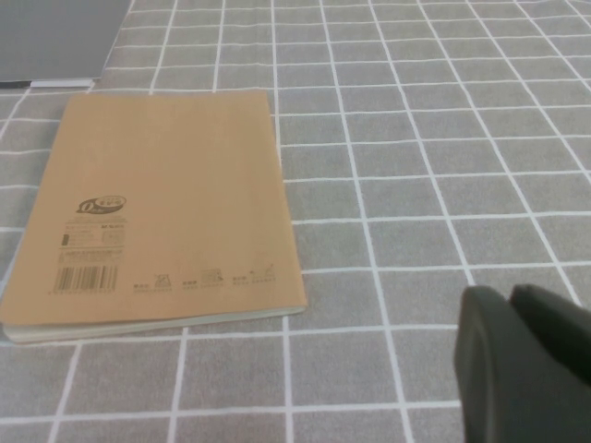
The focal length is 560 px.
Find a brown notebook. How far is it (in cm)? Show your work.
Pixel: (165, 203)
Edge pixels: (28, 222), (284, 193)
Apparent size = sqrt((284 - 28)^2 + (222 - 193)^2) = 258 px
Actual size ≈ 15.3 cm
Depth = focal length * actual size / apparent size = 560 * 15.3 / 258 = 33.2 cm
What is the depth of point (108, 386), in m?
0.258
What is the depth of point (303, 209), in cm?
34.7
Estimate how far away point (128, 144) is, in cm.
38.9
